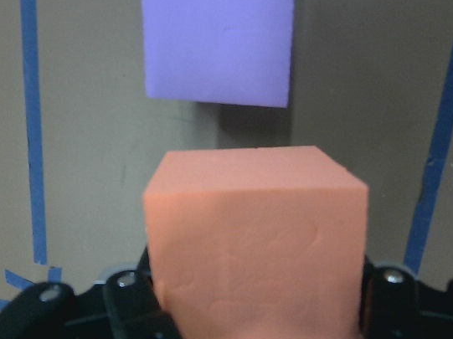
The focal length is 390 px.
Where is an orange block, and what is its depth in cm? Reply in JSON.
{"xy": [257, 229], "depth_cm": 10.9}
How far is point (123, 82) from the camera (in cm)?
23.3
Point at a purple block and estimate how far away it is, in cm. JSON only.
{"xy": [218, 5], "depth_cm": 15.6}
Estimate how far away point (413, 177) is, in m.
0.223
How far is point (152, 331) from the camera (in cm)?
8.3
